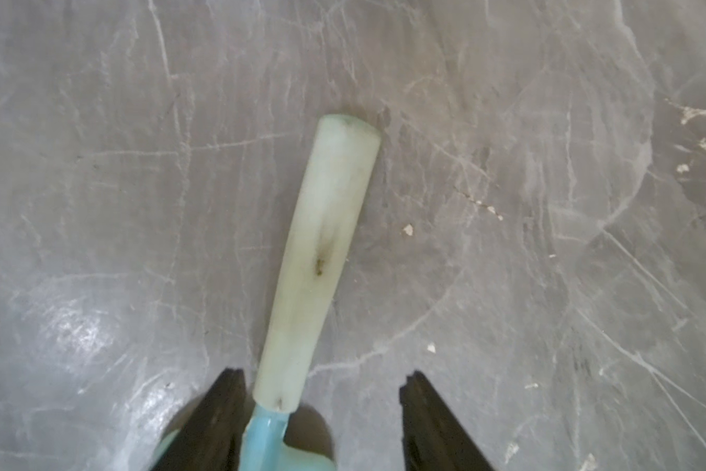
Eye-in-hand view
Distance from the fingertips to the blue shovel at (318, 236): 4.6cm.
